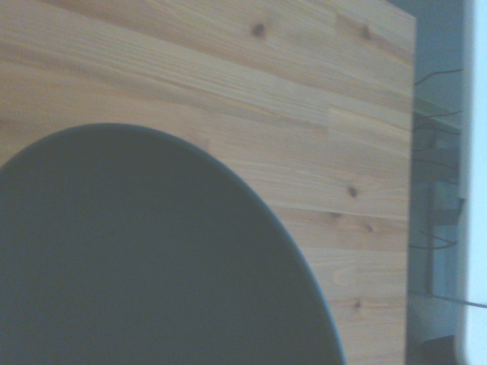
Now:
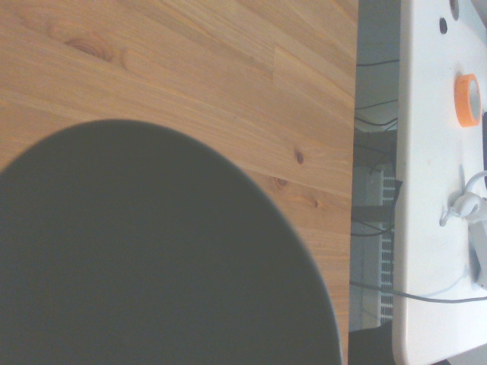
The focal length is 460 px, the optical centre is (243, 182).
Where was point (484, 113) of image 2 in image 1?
out of view
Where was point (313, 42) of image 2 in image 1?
[365, 94]
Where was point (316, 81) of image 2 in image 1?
[370, 126]
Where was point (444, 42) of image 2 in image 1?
out of view
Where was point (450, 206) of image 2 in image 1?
out of view
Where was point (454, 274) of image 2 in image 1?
out of view
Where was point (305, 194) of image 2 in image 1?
[359, 222]
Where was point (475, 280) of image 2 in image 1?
out of view
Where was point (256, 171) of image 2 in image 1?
[312, 209]
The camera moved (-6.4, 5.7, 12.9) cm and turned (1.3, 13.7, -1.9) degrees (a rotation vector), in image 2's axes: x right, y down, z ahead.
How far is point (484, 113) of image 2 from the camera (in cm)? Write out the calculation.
Same point in image 1: out of view, so can't triangulate
Depth by eye ≈ 106.7 cm
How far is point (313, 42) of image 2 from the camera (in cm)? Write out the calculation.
Same point in image 1: (365, 94)
Lens distortion: small
Without the rotation = (365, 94) rotated by (-1.3, -13.7, 1.9) degrees = (255, 110)
Disparity in y = 110 - 42 = 68 px
Pixels from centre = 110 - 182 = -72 px
Depth = (focal length · move down - pixels from centre · move ahead) / disparity = (460 · 5.7 - (-72) · 12.9) / 68 = (2622 - (-928.8)) / 68 = 3550.8 / 68 = 52.2 cm
